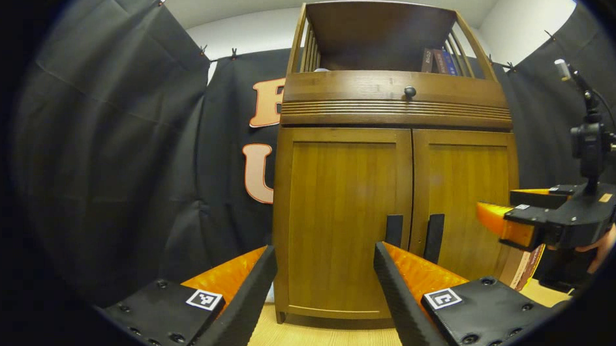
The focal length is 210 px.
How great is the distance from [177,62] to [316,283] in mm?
1234

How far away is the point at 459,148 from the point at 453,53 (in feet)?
1.801

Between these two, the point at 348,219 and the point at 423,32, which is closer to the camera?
the point at 348,219

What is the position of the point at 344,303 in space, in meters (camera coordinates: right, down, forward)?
(0.075, 0.351, 0.395)

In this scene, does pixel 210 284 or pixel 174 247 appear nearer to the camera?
pixel 210 284

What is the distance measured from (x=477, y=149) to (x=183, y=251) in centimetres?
121.5

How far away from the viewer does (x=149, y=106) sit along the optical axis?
2.302ft

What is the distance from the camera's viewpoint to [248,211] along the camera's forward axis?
39.68 inches

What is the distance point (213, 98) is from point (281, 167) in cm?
93.1

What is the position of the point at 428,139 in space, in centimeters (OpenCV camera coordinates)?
(25.2, -7.6, 38.0)

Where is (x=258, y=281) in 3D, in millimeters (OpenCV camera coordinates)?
(-31, 75, 109)

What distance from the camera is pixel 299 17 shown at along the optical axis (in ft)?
1.803

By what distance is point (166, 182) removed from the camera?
2.726ft

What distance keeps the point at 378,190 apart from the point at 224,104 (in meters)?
1.027

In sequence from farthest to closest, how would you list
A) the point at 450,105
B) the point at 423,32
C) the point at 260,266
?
1. the point at 423,32
2. the point at 450,105
3. the point at 260,266

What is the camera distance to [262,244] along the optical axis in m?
0.992

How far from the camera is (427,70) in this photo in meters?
0.562

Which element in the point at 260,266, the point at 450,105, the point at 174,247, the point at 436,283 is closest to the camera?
the point at 436,283

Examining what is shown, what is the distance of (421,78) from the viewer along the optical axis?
39.4 centimetres

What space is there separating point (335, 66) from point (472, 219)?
90.3 cm

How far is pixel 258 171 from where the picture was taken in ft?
3.167

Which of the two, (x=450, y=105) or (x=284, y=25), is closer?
(x=450, y=105)

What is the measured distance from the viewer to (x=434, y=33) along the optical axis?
0.540m
